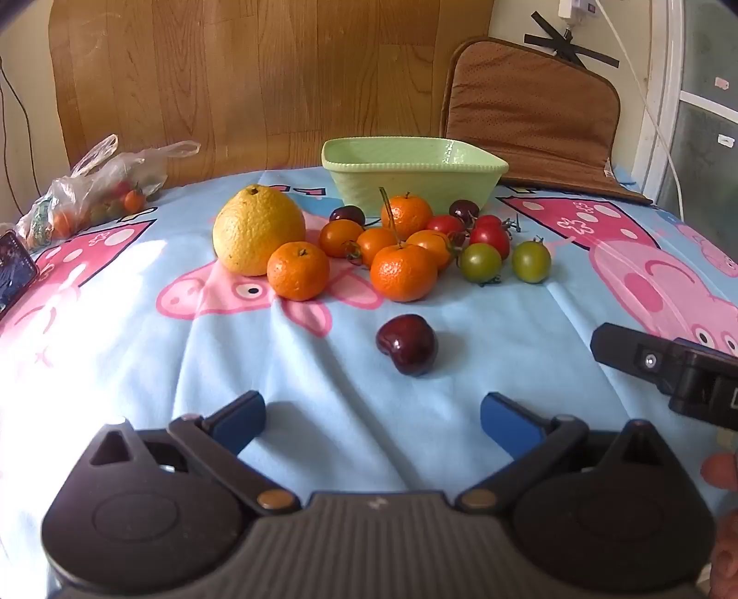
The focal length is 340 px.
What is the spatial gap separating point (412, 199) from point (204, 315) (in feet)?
0.57

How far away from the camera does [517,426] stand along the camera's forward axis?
0.361 ft

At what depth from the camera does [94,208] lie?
1.092 ft

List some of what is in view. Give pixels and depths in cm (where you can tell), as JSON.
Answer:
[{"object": "wooden board", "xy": [253, 78], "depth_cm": 40.6}, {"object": "green bowl", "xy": [412, 173], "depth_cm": 26.7}, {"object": "brown cushion", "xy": [530, 115], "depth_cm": 47.7}, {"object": "phone", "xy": [14, 273]}, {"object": "large yellow citrus", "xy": [258, 228], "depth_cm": 20.3}]

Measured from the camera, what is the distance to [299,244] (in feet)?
0.66

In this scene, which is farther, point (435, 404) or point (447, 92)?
point (447, 92)

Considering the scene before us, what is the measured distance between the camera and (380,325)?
0.19 metres

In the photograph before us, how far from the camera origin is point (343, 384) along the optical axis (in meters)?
0.16

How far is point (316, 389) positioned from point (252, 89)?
0.49m

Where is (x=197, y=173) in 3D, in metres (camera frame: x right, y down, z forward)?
(-0.291, -0.232, 0.464)

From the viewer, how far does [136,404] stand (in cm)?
14.3

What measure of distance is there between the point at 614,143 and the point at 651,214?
0.871ft

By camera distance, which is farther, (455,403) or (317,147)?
(317,147)

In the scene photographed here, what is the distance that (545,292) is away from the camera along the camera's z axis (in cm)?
21.9

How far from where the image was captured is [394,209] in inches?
10.10

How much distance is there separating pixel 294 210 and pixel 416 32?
0.41 metres

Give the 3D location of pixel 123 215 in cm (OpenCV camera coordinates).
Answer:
(-34.5, -13.8, 35.7)

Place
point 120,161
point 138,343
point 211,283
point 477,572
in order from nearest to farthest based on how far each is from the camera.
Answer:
point 477,572 < point 138,343 < point 211,283 < point 120,161
